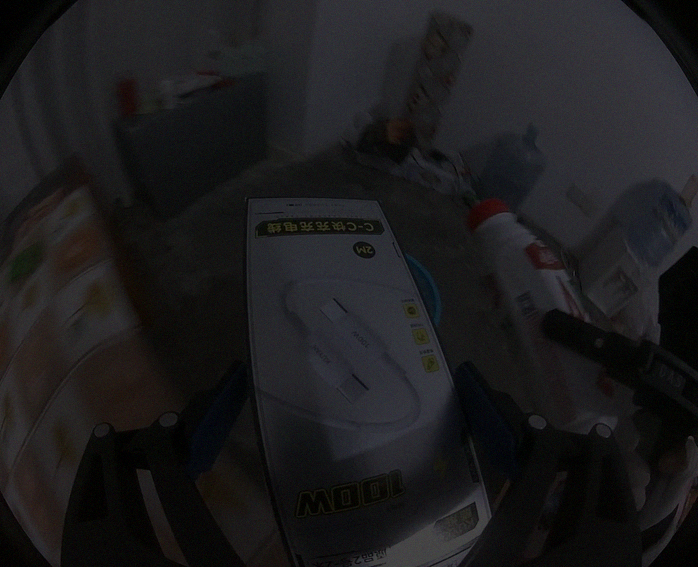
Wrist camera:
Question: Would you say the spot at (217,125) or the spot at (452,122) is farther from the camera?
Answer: It's the spot at (452,122).

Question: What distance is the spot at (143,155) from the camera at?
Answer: Depth: 57 centimeters.

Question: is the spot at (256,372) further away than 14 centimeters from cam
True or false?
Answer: False

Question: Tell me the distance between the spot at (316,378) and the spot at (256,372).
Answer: It comes to 2 centimeters.

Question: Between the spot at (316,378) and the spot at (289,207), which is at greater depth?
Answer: The spot at (289,207) is deeper.

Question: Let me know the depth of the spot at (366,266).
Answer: Estimated at 13 centimeters.

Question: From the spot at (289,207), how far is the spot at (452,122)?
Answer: It comes to 131 centimeters.

